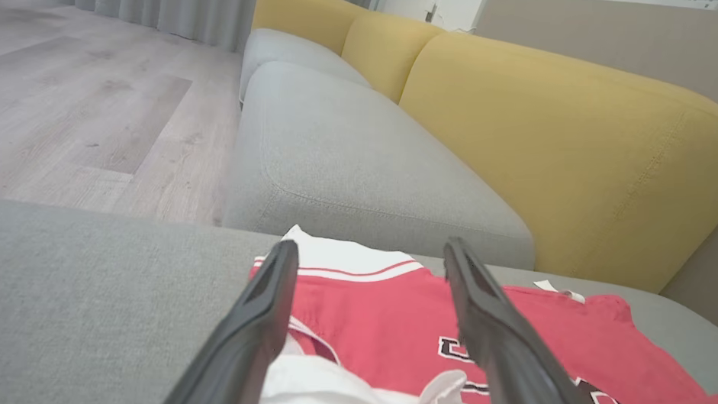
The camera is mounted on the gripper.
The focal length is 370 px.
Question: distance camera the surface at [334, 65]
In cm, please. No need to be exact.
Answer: 184

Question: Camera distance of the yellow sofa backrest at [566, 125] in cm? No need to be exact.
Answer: 77

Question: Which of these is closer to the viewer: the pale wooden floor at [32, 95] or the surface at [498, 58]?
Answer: surface at [498, 58]

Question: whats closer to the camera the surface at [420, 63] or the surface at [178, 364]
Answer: surface at [178, 364]

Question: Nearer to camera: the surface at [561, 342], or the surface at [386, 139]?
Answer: surface at [561, 342]

